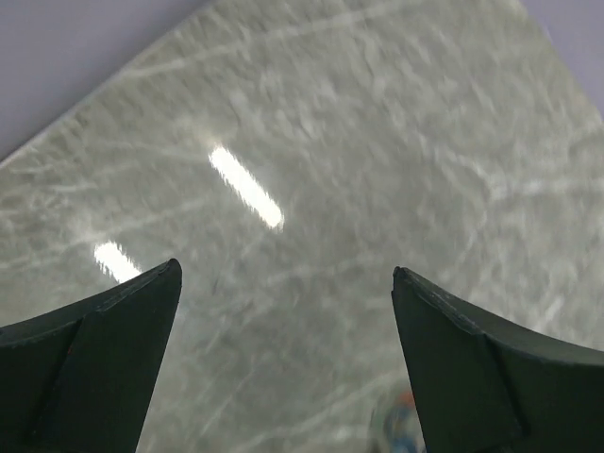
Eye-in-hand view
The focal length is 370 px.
Prompt: From the camera, how far is the spot at pixel (437, 411)?
Response: Approx. 10.0 centimetres

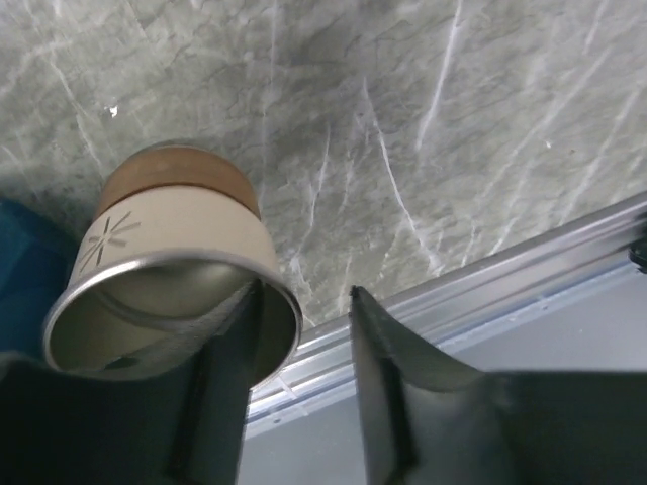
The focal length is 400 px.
Prompt: From the camera, how far is the spot at pixel (590, 21)?
Response: Approx. 18.5 centimetres

